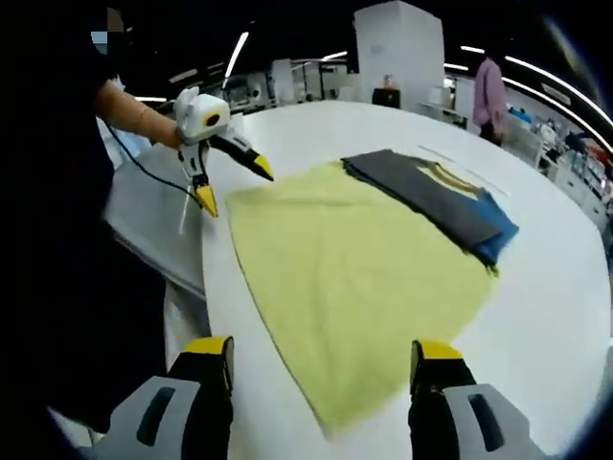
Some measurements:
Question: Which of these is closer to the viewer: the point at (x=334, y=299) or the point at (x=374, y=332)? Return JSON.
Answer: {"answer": "point at (x=374, y=332)"}

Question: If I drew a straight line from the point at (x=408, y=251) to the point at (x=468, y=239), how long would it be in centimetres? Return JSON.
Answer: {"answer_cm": 9.0}

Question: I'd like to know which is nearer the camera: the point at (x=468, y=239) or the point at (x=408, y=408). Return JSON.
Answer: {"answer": "point at (x=408, y=408)"}

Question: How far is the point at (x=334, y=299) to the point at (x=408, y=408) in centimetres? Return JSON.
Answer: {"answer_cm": 11.6}

